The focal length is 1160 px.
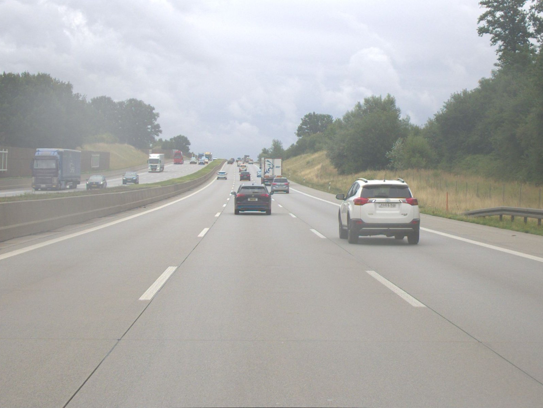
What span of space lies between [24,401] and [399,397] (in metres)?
2.68

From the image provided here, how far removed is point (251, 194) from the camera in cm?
5203

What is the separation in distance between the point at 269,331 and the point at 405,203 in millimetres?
15909

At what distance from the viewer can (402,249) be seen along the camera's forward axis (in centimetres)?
2693

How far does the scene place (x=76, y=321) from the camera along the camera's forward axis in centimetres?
1269

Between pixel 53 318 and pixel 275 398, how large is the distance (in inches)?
207

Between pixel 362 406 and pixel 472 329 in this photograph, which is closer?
pixel 362 406

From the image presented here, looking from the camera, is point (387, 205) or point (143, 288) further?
point (387, 205)

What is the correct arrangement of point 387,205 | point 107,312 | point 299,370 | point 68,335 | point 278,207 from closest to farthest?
1. point 299,370
2. point 68,335
3. point 107,312
4. point 387,205
5. point 278,207

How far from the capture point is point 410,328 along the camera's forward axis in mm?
12484

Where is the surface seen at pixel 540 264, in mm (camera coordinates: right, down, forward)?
(5263, 1167, 22791)

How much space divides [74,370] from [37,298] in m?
6.05

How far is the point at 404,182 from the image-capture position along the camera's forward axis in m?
27.9

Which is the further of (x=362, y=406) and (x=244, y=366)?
(x=244, y=366)

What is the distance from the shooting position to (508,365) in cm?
1007

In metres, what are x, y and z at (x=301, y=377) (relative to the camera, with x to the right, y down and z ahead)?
(0.24, 1.37, 9.30)

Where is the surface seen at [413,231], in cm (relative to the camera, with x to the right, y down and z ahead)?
(335, 64, 2757)

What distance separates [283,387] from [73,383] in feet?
5.34

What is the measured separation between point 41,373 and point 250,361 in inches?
71.7

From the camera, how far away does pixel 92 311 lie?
44.9ft

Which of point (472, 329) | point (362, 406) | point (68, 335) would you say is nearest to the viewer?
point (362, 406)

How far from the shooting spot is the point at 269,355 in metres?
10.4

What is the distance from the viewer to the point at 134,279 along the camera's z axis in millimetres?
17965
